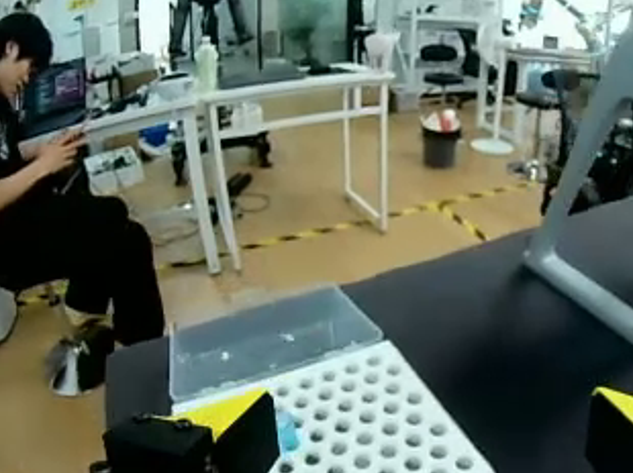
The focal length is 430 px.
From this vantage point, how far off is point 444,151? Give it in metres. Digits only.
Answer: 2.625
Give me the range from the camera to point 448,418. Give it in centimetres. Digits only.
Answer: 18.8
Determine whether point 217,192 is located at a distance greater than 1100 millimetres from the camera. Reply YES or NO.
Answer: YES
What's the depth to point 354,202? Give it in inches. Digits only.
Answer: 92.9
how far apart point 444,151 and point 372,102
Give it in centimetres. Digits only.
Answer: 181.0
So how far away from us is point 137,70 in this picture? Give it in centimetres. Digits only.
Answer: 352.3
